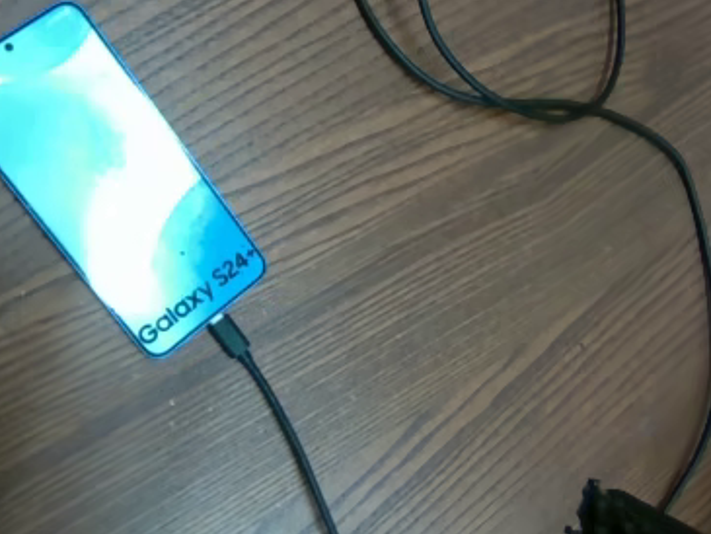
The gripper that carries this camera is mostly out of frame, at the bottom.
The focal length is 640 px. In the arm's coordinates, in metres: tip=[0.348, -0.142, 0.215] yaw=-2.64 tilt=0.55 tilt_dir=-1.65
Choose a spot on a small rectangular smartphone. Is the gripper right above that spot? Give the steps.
Small rectangular smartphone: pixel (45, 100)
Where the gripper would land: (133, 355)
Gap right in the image ≈ -0.041 m
Gap up in the image ≈ 0.116 m
Image right, in the arm's axes = (cos(yaw), sin(yaw)) = (cos(-2.64), sin(-2.64)) = (-0.877, -0.481)
Image up, in the arm's axes = (-sin(yaw), cos(yaw)) = (0.481, -0.877)
Move = gap right × image right + gap up × image up = -0.041 × (-0.877, -0.481) + 0.116 × (0.481, -0.877) = (0.092, -0.082) m
Goal = tip + move = (0.348, -0.142) + (0.092, -0.082) = (0.440, -0.224) m
Length of the move = √(0.092² + (-0.082)²) = 0.123 m
Lined up (within 0.02 m)? 0.123 ≥ 0.02, so no
